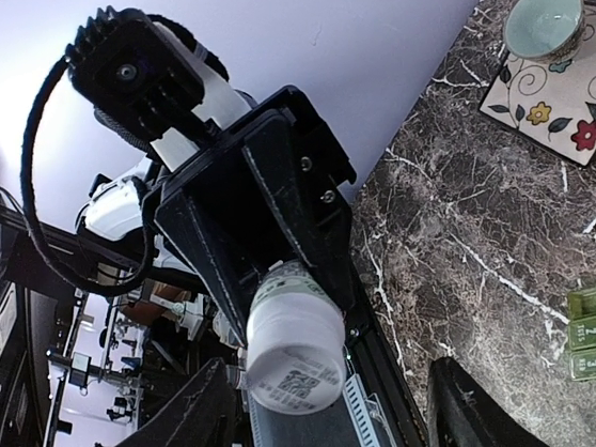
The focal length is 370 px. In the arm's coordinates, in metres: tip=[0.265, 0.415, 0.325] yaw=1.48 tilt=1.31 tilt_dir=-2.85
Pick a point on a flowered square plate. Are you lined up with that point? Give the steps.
Flowered square plate: at (564, 105)
Spot straight below the gripper: (331, 377)
Offset right in the picture ~ 0.061 m
Offset up in the picture ~ 0.292 m
Picture right, in the arm's axes = (cos(yaw), sin(yaw)) = (cos(1.48), sin(1.48)) = (0.091, 0.996)
Picture up, in the arm's axes = (-sin(yaw), cos(yaw)) = (-0.996, 0.091)
Move = offset right * picture right + offset up * picture up = 0.061 * (0.091, 0.996) + 0.292 * (-0.996, 0.091) = (-0.285, 0.087) m
Goal = tip + move = (0.265, 0.415) + (-0.285, 0.087) = (-0.020, 0.502) m
Length of the move = sqrt((-0.285)**2 + 0.087**2) = 0.298 m
Lined up (within 0.02 m)? 0.298 >= 0.02, so no
